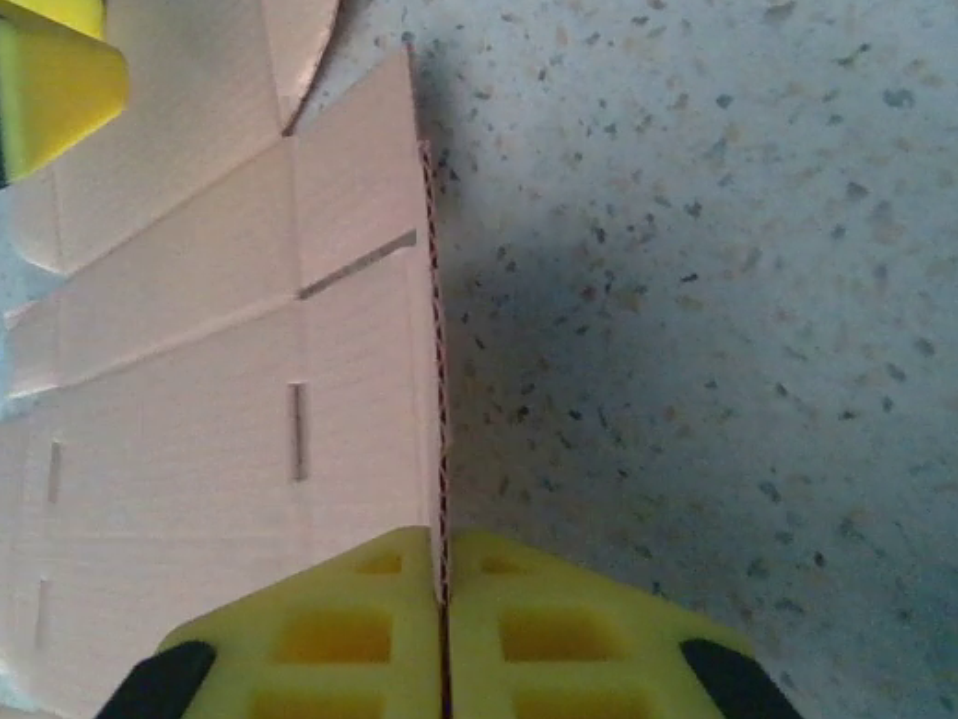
Question: Can you see if the cardboard @ <233, 421> is left of the fingertips? Reply YES or NO.
Answer: YES

Question: Given the gripper's current pointing direction, how far ahead of the fingertips is the cardboard @ <233, 421>? Use a full sentence.
Answer: In the pointing direction, the distance still to close between the jaws and the cardboard @ <233, 421> is 7.8 cm.

